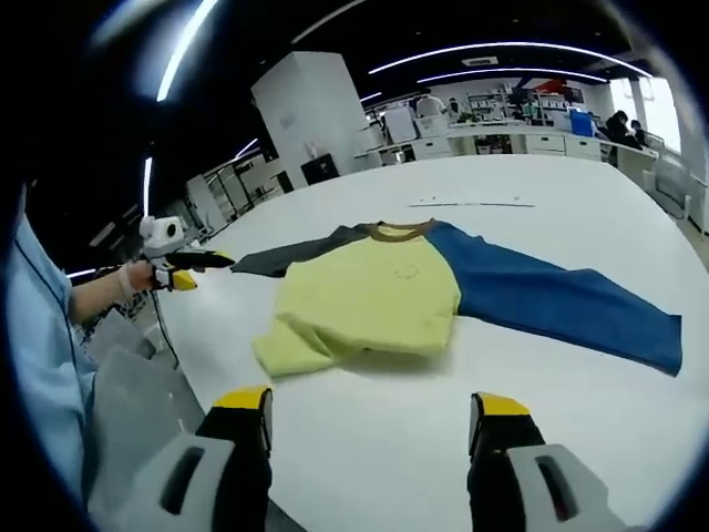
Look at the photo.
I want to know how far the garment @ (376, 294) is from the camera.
Maybe 29.9 centimeters.

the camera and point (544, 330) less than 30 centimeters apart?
Yes.

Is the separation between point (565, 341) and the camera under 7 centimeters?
No.

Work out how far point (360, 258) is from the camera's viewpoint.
That's 38.9 centimeters.

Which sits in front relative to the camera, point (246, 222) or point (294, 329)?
Point (294, 329).

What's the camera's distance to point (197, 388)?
Maybe 26.3 centimeters.

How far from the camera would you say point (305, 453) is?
Around 16.1 centimeters.

